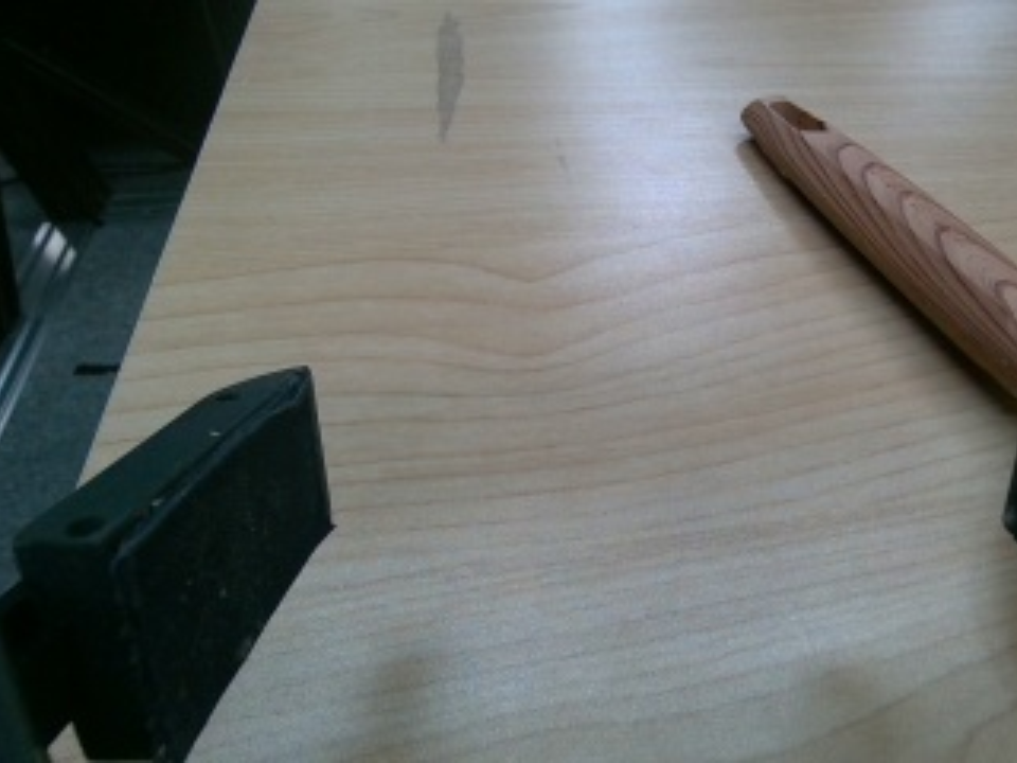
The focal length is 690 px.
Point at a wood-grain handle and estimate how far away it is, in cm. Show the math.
Pixel: (980, 297)
Endpoints: (893, 280), (952, 214)
Span in the image = sqrt((952 - 893)**2 + (280 - 214)**2) = 89 px
True span ~ 2.0 cm
Distance = focal length * true span / span in the image = 690 * 2.0 / 89 = 15.5 cm
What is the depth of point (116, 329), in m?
1.084
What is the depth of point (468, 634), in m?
0.114
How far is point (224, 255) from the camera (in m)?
0.173
